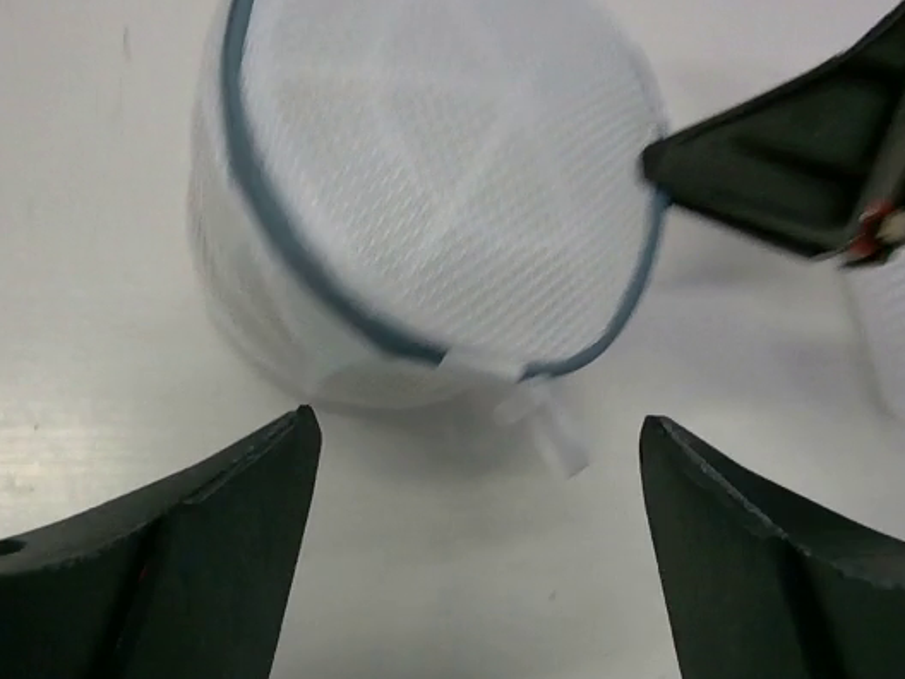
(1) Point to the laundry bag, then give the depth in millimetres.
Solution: [431, 172], 186 mm
